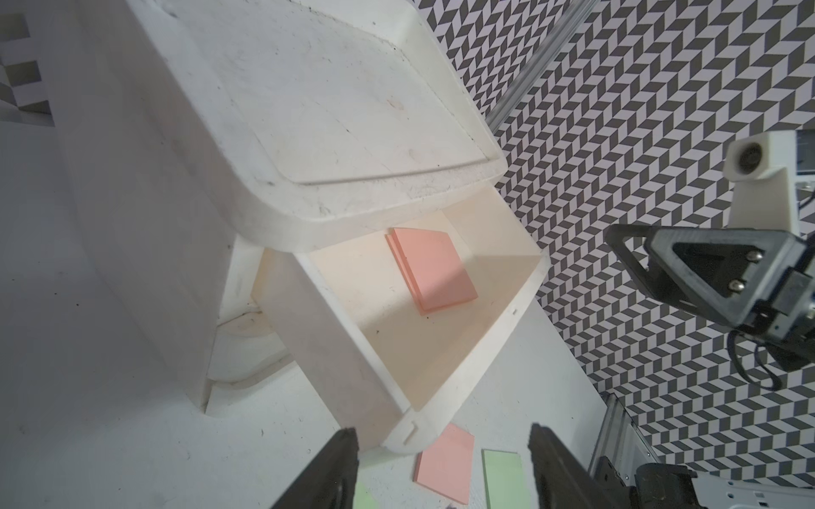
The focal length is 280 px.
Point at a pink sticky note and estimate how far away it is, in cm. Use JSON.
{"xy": [434, 267], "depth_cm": 27.4}
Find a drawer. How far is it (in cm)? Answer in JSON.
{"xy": [344, 320], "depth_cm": 12.5}
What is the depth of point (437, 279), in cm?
26.9
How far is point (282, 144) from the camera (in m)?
0.138
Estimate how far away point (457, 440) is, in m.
0.392
